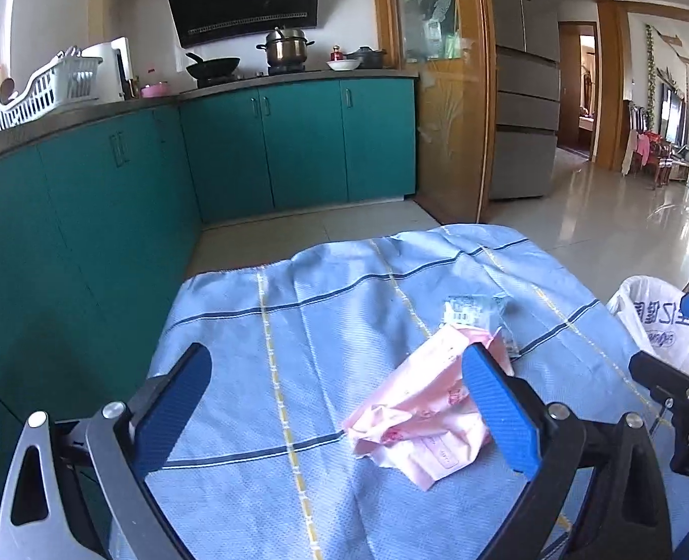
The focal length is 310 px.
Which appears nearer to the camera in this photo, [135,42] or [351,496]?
[351,496]

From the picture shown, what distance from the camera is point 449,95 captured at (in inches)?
47.66

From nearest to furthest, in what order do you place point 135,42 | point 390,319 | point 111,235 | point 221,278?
point 390,319 → point 221,278 → point 111,235 → point 135,42

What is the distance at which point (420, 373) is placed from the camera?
0.640ft

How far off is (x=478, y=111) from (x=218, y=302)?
121.1cm

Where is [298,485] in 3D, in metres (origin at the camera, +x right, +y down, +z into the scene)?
(-0.030, 0.143, 0.181)

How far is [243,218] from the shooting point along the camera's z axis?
1.665m

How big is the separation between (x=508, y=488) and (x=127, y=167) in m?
1.101

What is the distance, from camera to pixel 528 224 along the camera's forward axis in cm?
156.5

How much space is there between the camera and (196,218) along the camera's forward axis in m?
1.479

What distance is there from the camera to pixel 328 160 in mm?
1589

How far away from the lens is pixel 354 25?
61.84 inches

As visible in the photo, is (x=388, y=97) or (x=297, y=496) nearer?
(x=297, y=496)

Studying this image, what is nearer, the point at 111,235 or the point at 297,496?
the point at 297,496

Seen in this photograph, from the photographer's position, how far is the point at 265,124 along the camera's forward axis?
140.1 centimetres

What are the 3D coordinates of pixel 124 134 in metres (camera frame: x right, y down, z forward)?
(-0.691, -0.445, 0.721)

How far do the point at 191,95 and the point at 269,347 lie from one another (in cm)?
150.1

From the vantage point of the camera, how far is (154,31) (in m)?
1.249

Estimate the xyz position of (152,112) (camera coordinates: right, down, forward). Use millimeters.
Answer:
(-753, -646, 923)

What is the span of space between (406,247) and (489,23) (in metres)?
1.076

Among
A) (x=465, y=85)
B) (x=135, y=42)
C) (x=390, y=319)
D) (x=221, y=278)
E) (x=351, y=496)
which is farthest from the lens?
(x=135, y=42)

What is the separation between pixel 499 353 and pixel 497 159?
1775 mm

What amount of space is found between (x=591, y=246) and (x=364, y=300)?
1709mm
